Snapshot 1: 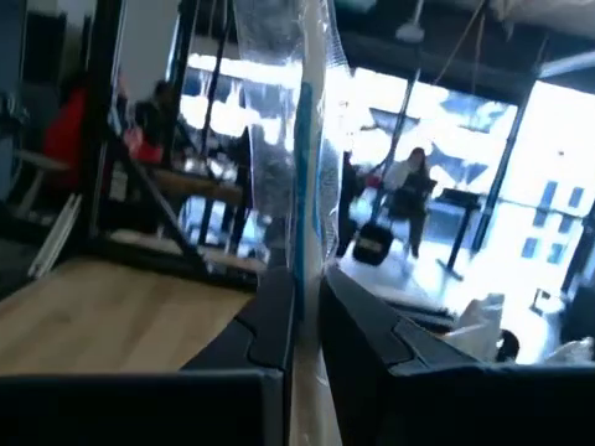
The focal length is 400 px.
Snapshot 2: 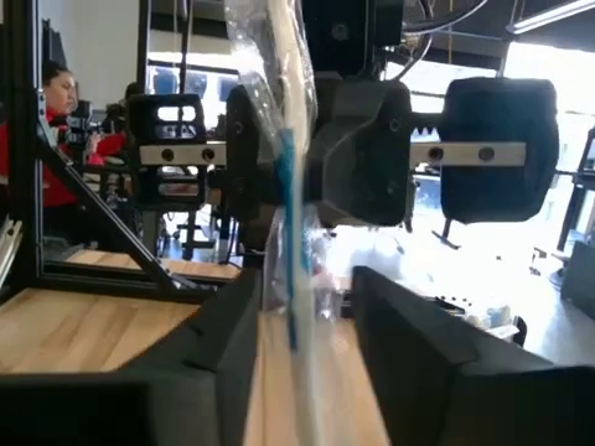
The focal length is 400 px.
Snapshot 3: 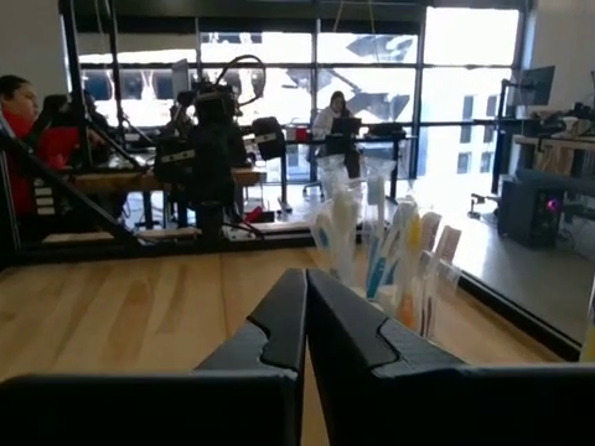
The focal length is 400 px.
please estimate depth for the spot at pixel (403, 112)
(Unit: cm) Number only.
470
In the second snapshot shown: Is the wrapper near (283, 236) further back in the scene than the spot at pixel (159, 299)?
No.
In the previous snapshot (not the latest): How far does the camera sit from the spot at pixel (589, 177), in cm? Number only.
354
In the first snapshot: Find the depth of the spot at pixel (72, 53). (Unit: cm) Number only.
333
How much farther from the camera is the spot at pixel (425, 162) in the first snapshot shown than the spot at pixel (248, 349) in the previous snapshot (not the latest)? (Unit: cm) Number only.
424
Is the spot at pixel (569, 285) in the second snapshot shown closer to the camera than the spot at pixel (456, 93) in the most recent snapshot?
Yes.
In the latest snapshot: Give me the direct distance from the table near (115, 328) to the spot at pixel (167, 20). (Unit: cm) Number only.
418
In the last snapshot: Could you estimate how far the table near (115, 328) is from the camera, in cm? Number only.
49
